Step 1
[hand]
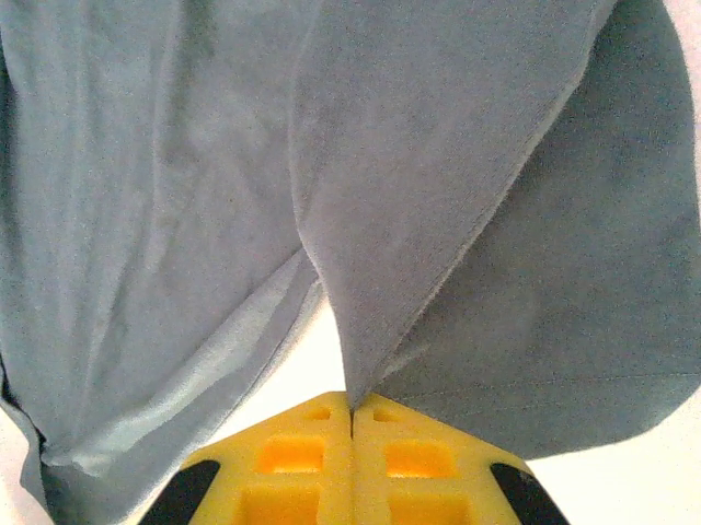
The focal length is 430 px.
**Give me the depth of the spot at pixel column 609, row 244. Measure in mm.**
160mm.

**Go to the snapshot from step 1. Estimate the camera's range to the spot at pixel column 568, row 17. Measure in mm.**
143mm.

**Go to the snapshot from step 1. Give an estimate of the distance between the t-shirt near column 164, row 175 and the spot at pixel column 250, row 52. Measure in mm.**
87mm.

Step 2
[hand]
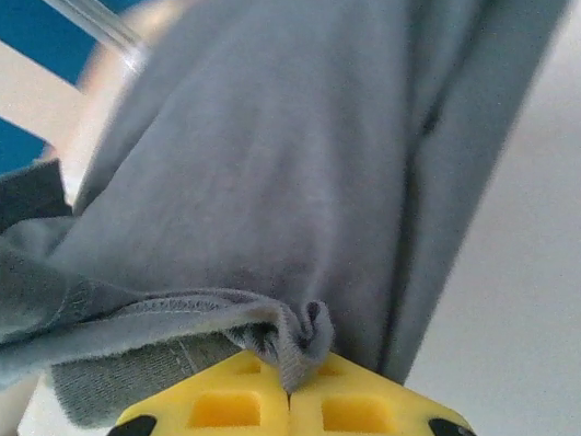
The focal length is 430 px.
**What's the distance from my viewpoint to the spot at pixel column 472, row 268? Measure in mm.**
335mm.

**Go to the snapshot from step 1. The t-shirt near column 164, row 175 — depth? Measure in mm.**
247mm.

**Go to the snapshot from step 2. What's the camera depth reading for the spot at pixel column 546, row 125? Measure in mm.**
343mm.

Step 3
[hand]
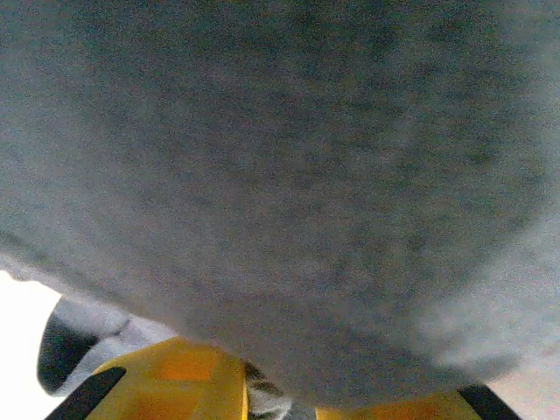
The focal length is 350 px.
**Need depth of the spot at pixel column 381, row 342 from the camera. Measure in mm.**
62mm.

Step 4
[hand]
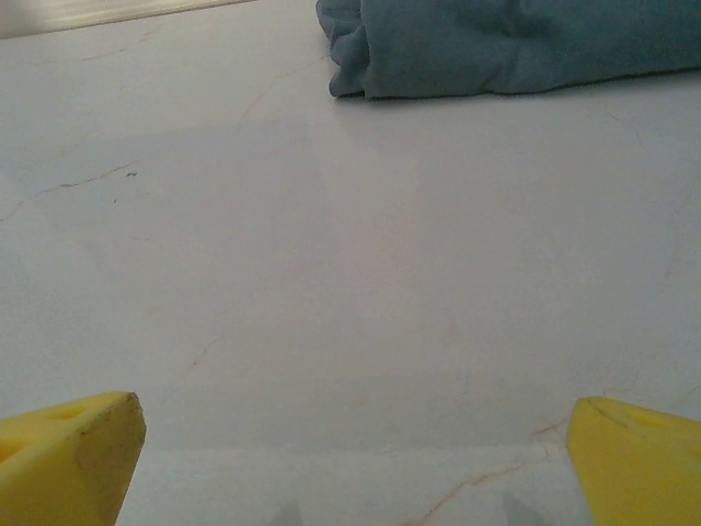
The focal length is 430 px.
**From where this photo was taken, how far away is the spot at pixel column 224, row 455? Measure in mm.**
147mm.

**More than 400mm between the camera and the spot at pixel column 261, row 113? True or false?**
False.

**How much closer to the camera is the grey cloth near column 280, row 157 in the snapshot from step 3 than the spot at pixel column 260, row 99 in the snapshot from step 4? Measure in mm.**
223mm.

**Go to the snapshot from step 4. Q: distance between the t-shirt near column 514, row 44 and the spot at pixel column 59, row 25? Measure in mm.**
419mm.

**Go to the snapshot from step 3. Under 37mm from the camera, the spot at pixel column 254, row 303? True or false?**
False.

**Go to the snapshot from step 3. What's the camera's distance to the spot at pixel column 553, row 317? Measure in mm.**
62mm.

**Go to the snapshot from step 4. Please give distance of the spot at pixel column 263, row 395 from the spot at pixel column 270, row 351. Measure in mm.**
18mm.

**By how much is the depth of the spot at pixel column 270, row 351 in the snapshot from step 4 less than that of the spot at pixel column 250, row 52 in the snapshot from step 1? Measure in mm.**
42mm.

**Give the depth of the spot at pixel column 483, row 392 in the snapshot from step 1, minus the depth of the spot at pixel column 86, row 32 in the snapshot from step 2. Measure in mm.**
-566mm.

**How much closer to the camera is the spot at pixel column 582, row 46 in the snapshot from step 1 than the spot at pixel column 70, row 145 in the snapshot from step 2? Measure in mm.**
604mm.

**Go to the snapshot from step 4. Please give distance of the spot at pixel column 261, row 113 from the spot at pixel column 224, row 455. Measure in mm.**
204mm.

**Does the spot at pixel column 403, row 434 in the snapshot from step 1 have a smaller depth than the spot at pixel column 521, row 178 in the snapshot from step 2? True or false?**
True.

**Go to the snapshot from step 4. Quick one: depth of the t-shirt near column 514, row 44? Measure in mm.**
235mm.

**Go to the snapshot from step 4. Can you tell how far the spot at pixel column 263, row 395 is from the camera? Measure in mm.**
158mm.

